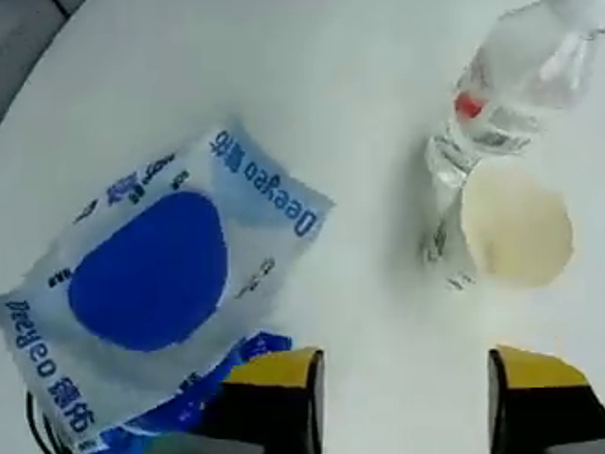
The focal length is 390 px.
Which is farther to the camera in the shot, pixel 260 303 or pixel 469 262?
pixel 260 303

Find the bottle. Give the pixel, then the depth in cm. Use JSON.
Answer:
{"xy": [517, 96], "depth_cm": 15.9}

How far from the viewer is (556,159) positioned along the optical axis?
0.278 meters

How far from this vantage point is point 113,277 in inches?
8.24

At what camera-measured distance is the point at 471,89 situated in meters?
0.185

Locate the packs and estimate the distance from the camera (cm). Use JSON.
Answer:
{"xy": [157, 272], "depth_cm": 21.6}

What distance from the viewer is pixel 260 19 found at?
1.007 ft

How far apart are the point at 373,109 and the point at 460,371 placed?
0.200 meters

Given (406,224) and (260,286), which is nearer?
(260,286)

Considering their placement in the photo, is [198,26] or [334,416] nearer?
[334,416]

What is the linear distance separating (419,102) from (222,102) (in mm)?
155

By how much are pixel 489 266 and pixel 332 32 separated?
24.2 centimetres

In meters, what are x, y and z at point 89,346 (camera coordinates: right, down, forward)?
(-0.123, 0.068, 0.188)

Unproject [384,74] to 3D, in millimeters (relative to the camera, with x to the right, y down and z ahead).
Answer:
(64, -124, 294)

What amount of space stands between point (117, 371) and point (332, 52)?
0.279 metres

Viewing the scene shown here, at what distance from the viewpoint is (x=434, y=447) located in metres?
0.209

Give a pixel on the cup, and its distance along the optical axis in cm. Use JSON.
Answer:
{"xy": [519, 229], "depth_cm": 17.6}

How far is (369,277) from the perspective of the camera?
0.243m

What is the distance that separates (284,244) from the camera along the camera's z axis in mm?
228

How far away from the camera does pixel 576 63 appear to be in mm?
135
